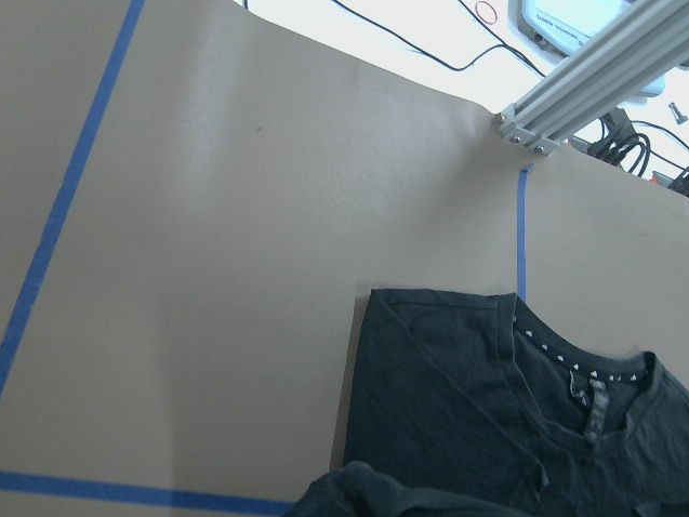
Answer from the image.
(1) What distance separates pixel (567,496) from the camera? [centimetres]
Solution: It's roughly 43.1 cm from the lens.
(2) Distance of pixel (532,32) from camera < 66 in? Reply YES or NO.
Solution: YES
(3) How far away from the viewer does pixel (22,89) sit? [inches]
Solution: Around 14.2 in.
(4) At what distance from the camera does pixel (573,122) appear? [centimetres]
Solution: The depth is 50.2 cm.
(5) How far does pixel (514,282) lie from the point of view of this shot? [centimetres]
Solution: About 48.6 cm from the camera.
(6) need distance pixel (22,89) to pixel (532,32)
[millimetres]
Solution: About 712 mm, straight-line.
